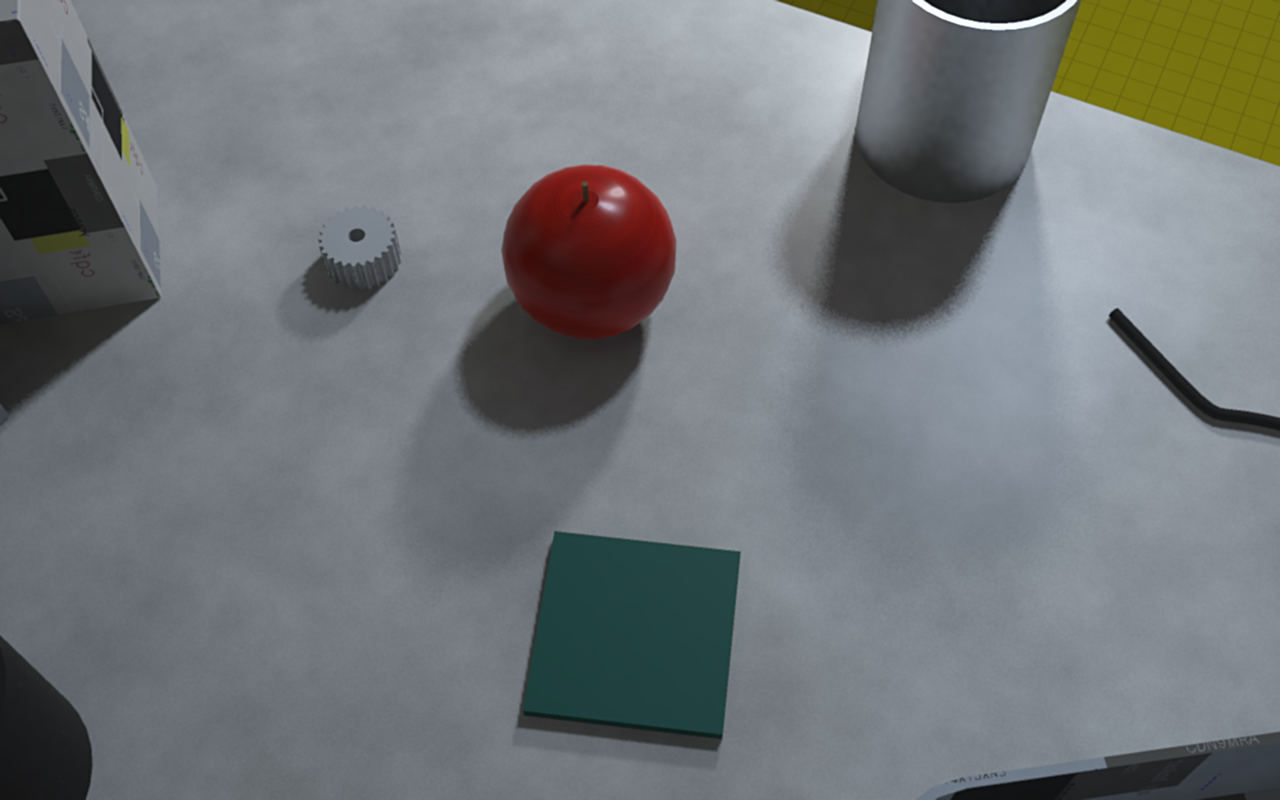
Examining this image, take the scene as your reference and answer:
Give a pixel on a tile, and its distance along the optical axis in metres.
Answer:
(634, 635), 0.539 metres

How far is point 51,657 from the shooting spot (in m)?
0.542

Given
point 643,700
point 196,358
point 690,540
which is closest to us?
point 643,700

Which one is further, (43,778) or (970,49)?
(970,49)

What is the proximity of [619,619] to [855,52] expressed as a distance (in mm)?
328

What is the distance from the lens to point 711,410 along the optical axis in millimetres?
598

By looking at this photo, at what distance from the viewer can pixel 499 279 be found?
63.5 centimetres

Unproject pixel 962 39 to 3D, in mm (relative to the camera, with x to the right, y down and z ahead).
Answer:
(131, -146, 571)

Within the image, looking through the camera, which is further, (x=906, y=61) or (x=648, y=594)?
(x=906, y=61)

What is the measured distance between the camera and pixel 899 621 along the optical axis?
1.793 feet

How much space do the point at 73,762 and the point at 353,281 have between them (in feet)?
0.768

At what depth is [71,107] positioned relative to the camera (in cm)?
53.8

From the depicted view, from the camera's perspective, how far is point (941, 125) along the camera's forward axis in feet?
2.015

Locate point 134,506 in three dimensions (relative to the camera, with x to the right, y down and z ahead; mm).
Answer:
(-207, 44, 576)

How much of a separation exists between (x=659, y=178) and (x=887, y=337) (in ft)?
0.442

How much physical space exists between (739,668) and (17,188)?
0.340m

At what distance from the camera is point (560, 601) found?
546mm

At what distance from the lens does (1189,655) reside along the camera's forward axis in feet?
1.765
